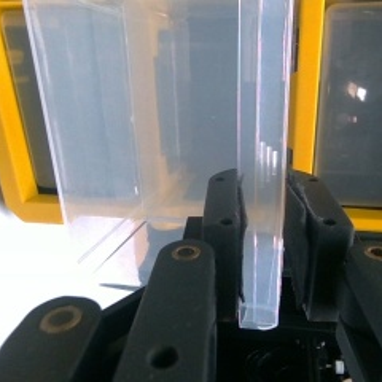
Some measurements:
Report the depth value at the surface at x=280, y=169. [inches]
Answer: ~3.5 in.
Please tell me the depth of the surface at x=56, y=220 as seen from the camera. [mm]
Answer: ~249 mm.
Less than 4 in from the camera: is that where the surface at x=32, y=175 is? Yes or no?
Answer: No.
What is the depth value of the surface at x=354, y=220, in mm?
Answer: ~198 mm.
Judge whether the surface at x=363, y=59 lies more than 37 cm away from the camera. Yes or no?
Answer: No.
